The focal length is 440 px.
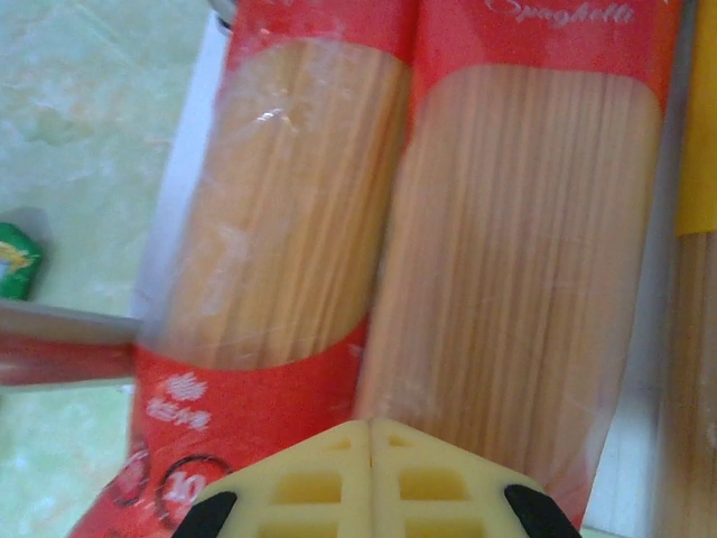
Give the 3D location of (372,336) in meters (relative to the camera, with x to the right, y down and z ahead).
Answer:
(0.003, 0.018, 0.120)

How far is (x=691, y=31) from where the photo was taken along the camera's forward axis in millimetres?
130

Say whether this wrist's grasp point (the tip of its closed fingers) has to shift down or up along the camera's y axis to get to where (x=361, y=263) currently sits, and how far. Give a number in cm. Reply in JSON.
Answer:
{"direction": "up", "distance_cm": 3.8}

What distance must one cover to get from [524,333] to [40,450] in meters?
0.30

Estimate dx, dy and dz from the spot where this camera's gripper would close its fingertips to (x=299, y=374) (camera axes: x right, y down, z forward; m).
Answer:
(-0.019, -0.006, 0.032)

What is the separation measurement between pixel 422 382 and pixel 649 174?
0.264 feet

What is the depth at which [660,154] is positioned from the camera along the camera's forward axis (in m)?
0.12

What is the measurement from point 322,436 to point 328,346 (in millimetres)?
47

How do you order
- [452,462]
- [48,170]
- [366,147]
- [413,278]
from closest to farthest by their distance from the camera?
[452,462] < [413,278] < [366,147] < [48,170]

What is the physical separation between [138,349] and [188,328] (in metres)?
0.03

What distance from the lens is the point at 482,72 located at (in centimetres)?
12.5

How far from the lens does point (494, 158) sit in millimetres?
122

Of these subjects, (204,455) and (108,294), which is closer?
(204,455)

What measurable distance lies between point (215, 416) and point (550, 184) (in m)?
0.11

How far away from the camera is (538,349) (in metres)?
0.11

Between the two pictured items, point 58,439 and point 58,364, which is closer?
point 58,364

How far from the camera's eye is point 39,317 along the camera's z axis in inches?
4.90

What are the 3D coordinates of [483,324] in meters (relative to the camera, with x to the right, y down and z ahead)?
(0.031, 0.014, 0.110)

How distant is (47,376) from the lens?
0.13m

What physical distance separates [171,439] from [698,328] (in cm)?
14.2

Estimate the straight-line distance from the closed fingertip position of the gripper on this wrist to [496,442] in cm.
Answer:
3.3

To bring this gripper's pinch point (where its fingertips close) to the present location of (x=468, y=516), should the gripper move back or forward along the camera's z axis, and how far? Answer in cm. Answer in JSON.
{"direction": "back", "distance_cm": 3.5}

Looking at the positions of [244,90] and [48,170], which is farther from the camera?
[48,170]

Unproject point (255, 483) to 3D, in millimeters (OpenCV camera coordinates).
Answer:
(-16, 32, 66)

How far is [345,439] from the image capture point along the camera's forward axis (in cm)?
8.0

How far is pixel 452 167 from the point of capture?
125mm

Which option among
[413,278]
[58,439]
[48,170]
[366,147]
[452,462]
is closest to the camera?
[452,462]
